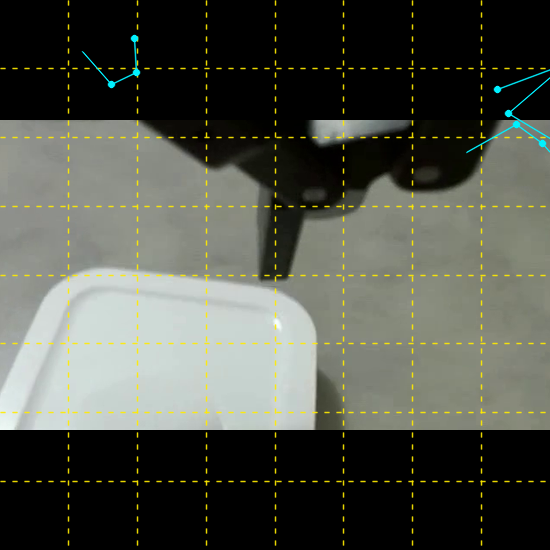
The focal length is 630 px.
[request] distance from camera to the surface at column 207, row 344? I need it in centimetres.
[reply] 26.4 cm
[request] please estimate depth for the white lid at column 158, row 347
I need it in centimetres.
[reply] 26.0 cm
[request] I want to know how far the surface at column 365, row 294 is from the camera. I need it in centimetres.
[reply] 30.4 cm
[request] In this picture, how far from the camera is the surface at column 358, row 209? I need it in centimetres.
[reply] 34.4 cm
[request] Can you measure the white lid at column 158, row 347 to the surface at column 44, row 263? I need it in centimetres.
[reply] 7.8 cm
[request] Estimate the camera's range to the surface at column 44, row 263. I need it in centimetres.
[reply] 29.3 cm
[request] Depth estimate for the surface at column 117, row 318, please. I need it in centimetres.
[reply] 26.8 cm
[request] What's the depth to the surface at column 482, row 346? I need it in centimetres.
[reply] 29.0 cm
